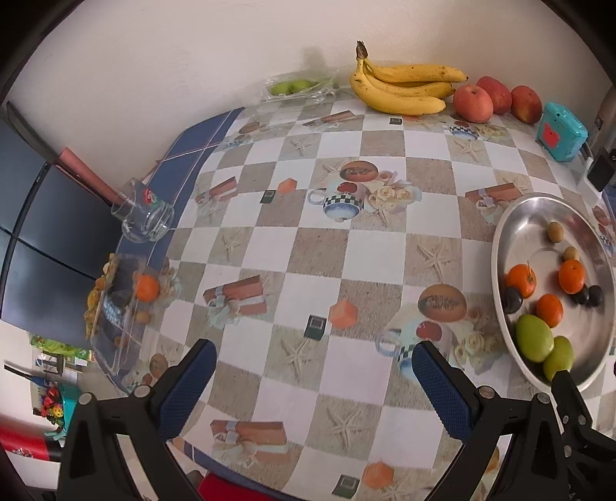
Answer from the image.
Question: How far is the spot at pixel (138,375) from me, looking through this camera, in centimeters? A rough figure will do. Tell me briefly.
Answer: The spot at pixel (138,375) sits 28 centimeters from the camera.

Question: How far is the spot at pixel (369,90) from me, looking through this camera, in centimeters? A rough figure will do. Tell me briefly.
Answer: The spot at pixel (369,90) sits 31 centimeters from the camera.

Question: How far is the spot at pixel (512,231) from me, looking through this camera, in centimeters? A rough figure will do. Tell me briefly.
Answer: The spot at pixel (512,231) sits 20 centimeters from the camera.

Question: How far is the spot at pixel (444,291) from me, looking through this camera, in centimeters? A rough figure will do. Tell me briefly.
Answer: The spot at pixel (444,291) sits 22 centimeters from the camera.

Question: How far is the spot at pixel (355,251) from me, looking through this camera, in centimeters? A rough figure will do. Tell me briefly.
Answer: The spot at pixel (355,251) sits 26 centimeters from the camera.

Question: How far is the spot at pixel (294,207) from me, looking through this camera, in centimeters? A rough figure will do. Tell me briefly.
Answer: The spot at pixel (294,207) sits 31 centimeters from the camera.

